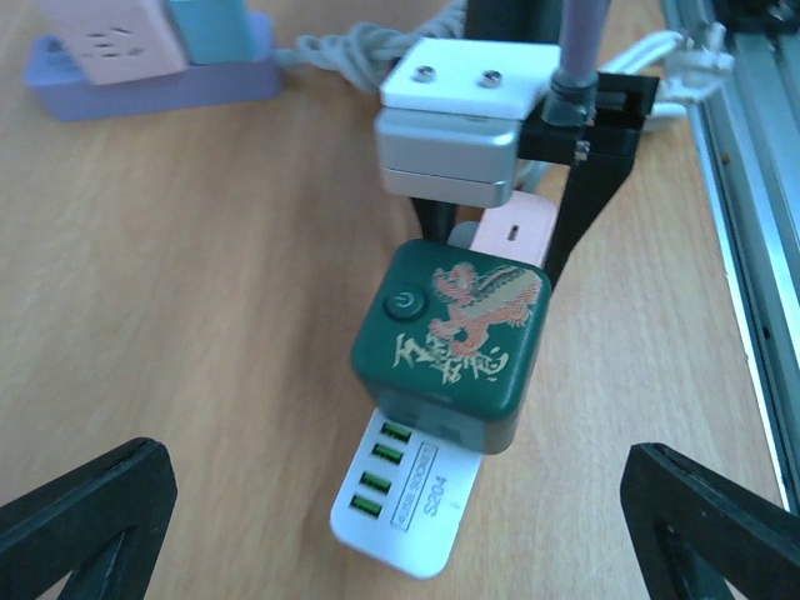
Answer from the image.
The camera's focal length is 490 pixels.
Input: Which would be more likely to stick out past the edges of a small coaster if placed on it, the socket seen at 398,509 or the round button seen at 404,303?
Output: the socket
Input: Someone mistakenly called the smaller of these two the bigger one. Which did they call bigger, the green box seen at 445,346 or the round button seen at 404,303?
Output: the round button
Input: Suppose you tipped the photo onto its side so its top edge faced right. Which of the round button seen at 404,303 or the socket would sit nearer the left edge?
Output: the socket
